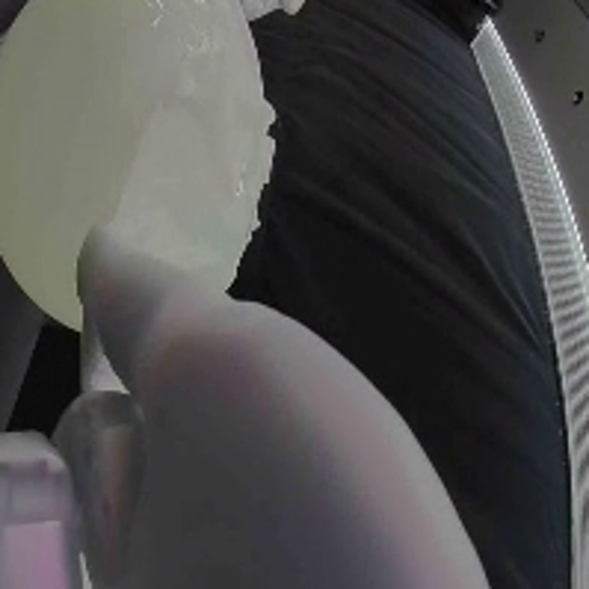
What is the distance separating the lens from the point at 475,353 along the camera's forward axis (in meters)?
1.182

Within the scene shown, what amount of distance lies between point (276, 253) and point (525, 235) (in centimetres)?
130.6

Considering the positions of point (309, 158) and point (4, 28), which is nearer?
point (4, 28)

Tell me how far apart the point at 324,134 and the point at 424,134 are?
540 millimetres

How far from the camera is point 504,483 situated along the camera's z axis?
3.519 feet

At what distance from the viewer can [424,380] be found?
103.3 centimetres

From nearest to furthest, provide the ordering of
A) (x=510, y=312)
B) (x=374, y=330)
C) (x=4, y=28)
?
(x=4, y=28)
(x=374, y=330)
(x=510, y=312)

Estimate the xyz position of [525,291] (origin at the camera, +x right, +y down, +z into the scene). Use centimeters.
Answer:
(91.2, -4.3, 149.0)

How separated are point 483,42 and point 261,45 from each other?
1.764m

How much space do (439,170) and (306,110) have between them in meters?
0.565

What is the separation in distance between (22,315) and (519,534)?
1.318 metres

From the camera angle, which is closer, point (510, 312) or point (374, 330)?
point (374, 330)

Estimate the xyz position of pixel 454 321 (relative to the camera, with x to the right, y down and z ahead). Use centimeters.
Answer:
(48.1, 4.9, 117.9)

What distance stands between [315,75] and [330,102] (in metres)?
0.103

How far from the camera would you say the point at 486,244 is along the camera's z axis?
145.1cm

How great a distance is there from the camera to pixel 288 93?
1203 millimetres

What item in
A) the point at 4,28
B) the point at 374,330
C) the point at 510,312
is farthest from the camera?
the point at 510,312

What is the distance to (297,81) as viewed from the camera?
4.115ft

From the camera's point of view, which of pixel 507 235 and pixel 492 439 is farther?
pixel 507 235

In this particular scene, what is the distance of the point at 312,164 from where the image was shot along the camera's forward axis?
111.7 cm

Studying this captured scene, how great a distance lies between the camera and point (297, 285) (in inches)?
36.71

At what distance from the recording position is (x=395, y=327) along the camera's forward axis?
104.2 centimetres

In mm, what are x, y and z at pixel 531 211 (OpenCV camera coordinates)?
(1096, -336, 1737)
